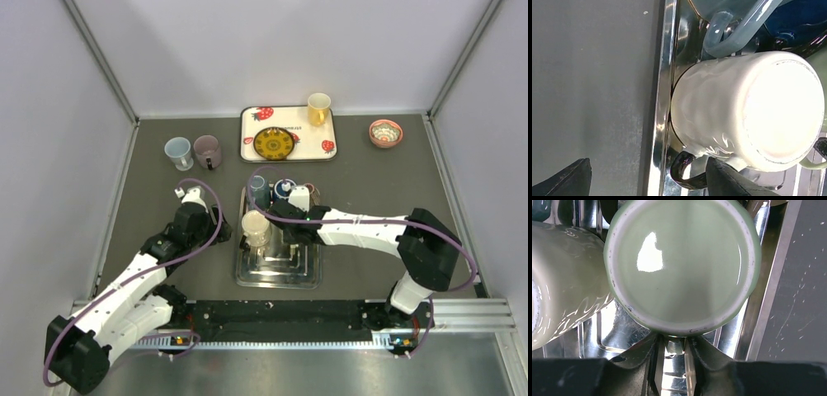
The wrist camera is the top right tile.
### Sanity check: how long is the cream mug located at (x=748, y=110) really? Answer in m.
Best guess, 0.115 m.

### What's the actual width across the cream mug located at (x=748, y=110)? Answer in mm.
Probably around 76 mm.

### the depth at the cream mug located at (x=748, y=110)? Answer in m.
The cream mug located at (x=748, y=110) sits about 0.165 m away.

